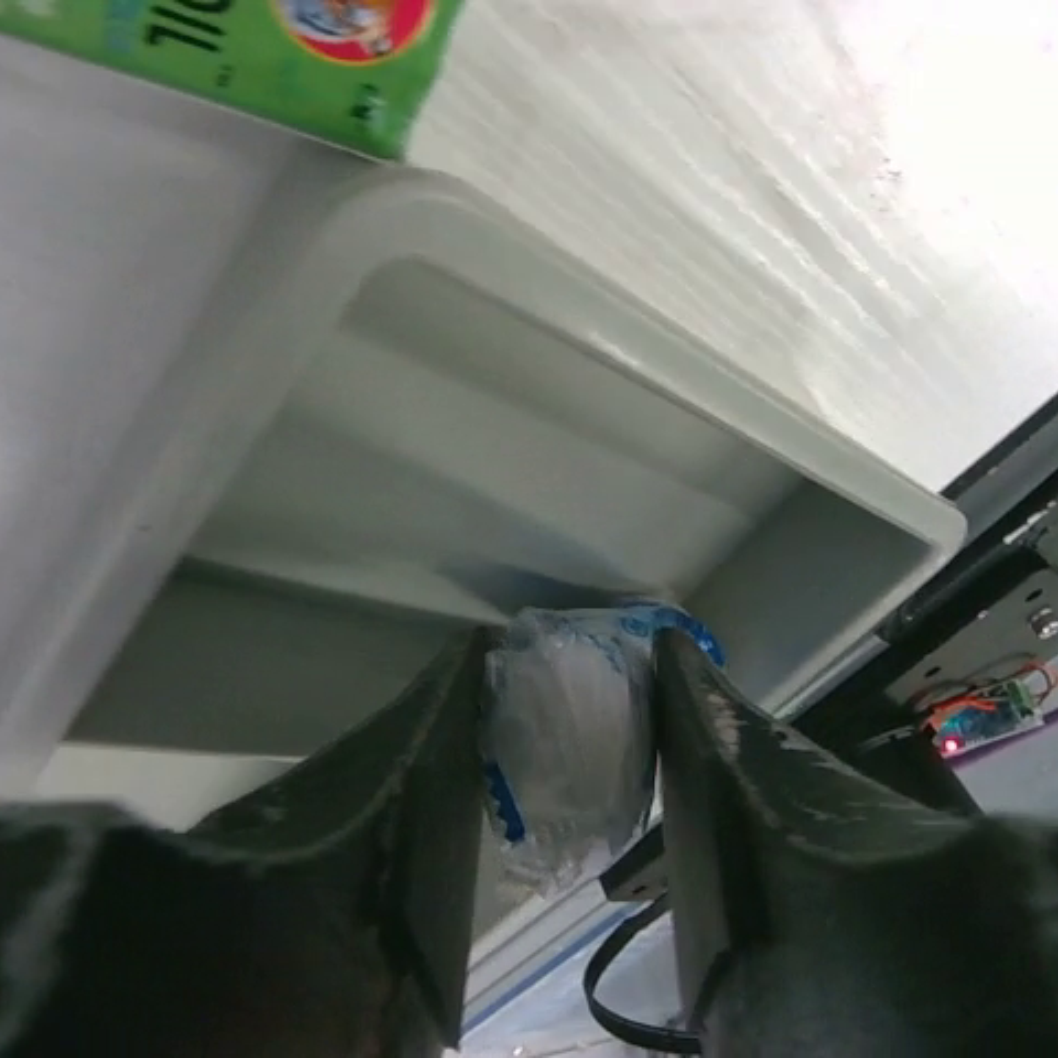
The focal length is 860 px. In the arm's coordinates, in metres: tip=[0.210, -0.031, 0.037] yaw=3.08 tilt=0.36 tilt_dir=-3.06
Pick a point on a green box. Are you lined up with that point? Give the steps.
Green box: pixel (342, 71)
Where the gripper would land: (519, 524)
Error right in the picture ≈ -0.019 m
Error up in the picture ≈ 0.092 m
Picture right, in the arm's axes = (cos(yaw), sin(yaw)) = (cos(3.08), sin(3.08)) = (-0.998, 0.062)
Picture up, in the arm's axes = (-sin(yaw), cos(yaw)) = (-0.062, -0.998)
Move = error right × picture right + error up × picture up = -0.019 × (-0.998, 0.062) + 0.092 × (-0.062, -0.998) = (0.013, -0.093) m
New position = tip + move = (0.210, -0.031) + (0.013, -0.093) = (0.223, -0.124) m
Distance to move = √(0.013² + (-0.093)²) = 0.094 m
Lined up (within 0.02 m)? 0.094 ≥ 0.02, so no
